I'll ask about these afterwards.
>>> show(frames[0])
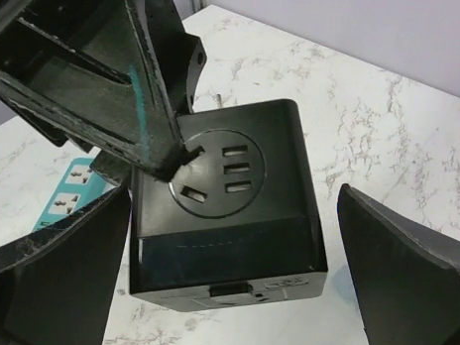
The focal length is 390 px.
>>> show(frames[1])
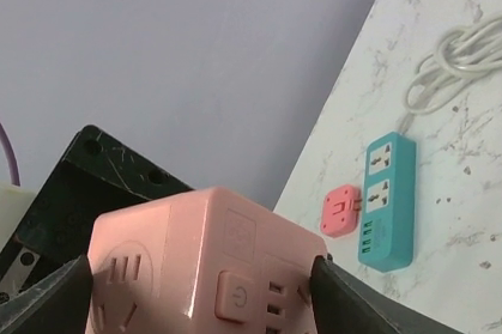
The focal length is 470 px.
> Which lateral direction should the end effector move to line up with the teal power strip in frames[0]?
Left
